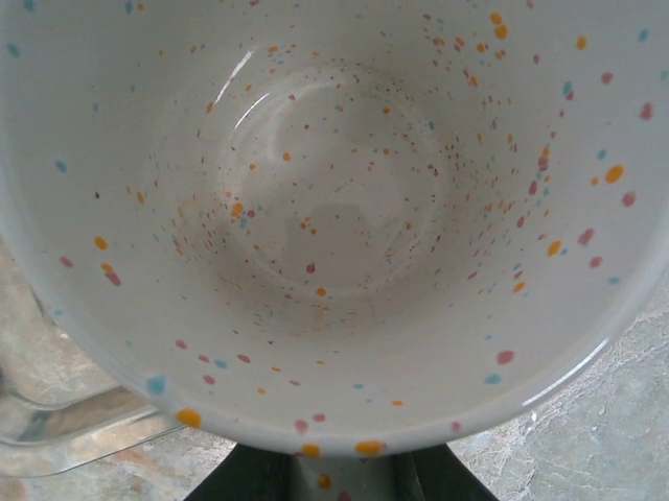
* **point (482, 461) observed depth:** 15.0 cm
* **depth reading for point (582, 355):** 5.2 cm
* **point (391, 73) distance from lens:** 12.9 cm
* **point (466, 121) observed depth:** 11.4 cm
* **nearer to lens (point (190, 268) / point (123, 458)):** point (190, 268)
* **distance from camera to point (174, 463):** 14.8 cm
